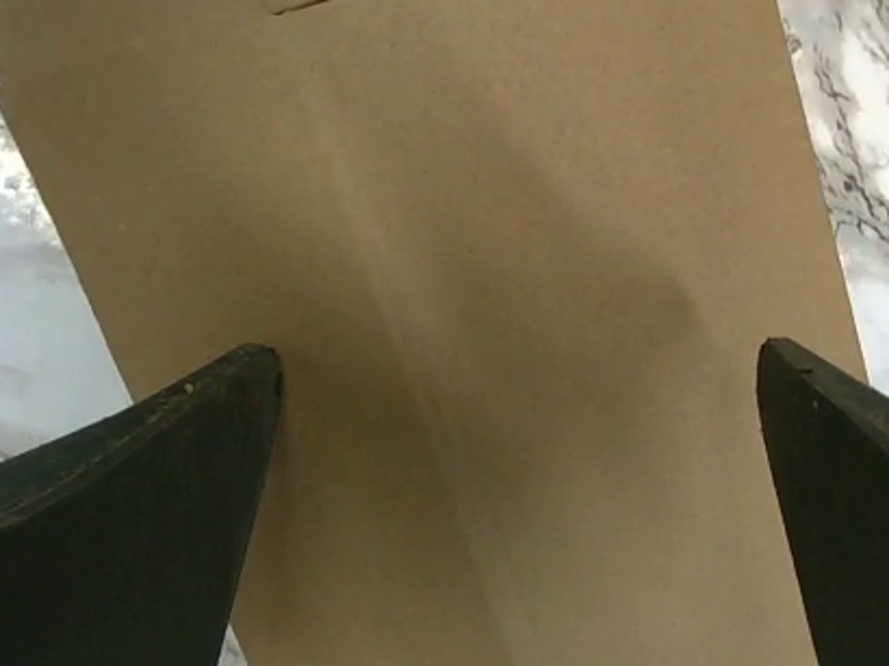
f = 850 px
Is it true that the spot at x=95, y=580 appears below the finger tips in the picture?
yes
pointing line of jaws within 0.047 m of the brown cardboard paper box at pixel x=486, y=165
yes
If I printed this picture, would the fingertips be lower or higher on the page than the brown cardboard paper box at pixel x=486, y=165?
lower
